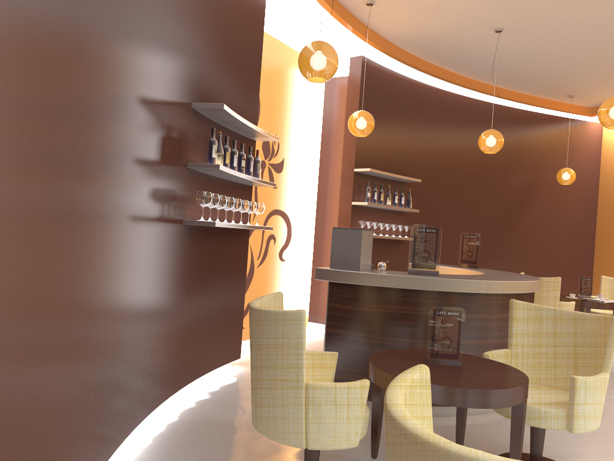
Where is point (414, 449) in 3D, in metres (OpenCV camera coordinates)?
(0.22, 0.45, 1.10)

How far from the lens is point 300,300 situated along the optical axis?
758cm

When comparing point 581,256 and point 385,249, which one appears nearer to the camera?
point 385,249

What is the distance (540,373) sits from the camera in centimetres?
361

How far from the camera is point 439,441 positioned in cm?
105

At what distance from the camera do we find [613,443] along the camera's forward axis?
388 cm

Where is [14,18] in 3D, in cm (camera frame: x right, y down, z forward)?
(-71, -52, 130)

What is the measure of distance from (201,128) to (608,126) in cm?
355

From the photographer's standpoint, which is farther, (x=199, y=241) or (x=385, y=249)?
(x=385, y=249)

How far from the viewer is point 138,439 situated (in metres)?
3.36

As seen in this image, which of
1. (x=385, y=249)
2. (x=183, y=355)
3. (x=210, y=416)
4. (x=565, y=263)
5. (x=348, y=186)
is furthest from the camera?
(x=565, y=263)

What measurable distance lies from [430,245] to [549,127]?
6.46 m

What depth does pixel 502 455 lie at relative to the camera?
3498mm

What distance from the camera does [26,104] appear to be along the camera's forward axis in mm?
1436

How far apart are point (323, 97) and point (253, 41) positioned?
9.30ft

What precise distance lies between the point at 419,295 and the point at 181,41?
2.56m

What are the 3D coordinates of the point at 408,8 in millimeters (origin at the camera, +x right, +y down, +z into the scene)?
(1153, -2521, 6035)

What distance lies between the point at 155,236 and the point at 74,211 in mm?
1397

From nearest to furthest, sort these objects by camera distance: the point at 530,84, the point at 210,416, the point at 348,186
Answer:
the point at 210,416 < the point at 348,186 < the point at 530,84

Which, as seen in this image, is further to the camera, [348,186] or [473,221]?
[473,221]

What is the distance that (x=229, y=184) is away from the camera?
4784 millimetres

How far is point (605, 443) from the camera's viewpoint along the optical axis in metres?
3.87

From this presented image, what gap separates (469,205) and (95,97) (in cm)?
757
